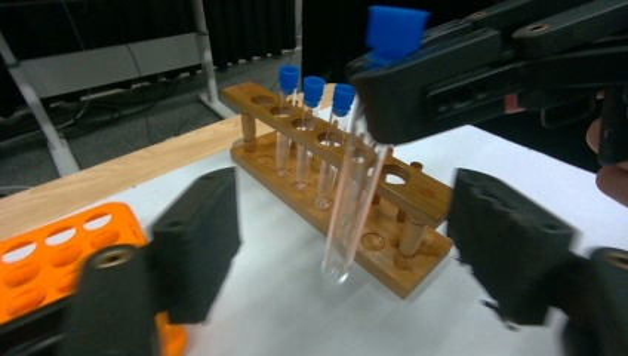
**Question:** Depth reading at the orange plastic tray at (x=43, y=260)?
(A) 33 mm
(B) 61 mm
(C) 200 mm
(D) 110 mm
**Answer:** C

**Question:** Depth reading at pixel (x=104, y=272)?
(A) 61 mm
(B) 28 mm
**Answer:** A

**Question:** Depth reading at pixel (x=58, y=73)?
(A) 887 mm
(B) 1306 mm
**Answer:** B

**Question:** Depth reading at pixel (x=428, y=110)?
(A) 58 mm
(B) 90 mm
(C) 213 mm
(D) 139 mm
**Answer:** B

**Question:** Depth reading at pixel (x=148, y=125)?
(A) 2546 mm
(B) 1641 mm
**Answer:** B

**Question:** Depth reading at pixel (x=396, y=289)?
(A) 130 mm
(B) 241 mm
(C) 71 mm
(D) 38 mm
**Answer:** B

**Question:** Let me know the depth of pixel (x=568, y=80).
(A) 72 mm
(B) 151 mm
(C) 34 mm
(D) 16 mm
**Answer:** A

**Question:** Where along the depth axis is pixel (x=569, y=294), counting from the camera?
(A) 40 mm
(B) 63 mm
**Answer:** B

